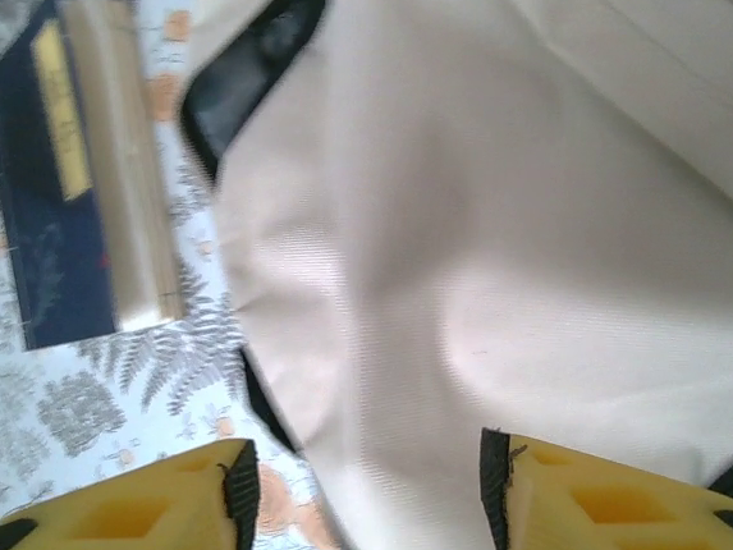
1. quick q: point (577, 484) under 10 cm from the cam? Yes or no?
Yes.
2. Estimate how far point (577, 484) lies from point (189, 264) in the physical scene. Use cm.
It comes to 25.0 cm.
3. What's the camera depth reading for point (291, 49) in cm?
It's about 21.8 cm away.
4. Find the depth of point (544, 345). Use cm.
16.3 cm, roughly.
